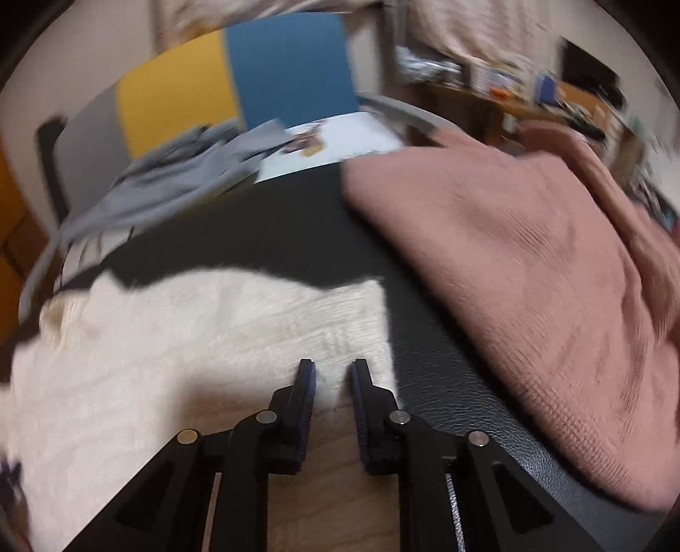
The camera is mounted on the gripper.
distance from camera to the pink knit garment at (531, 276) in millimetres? approx. 135 millimeters
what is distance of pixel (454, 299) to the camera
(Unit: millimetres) approx. 145 millimeters
